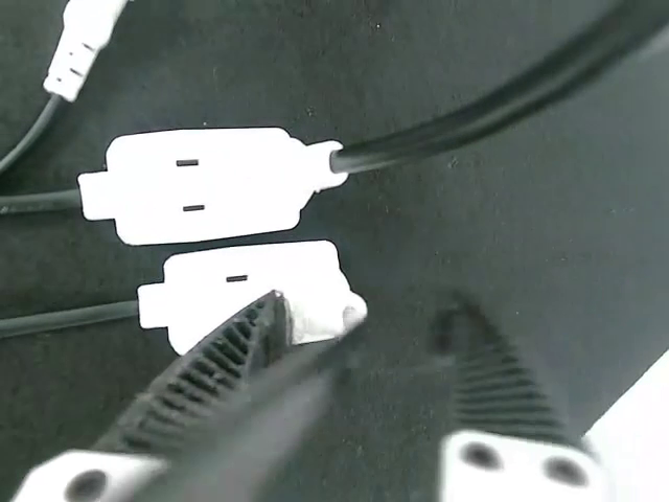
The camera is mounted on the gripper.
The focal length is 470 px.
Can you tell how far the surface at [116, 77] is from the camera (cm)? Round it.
13 centimetres

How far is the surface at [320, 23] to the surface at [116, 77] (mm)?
69 millimetres

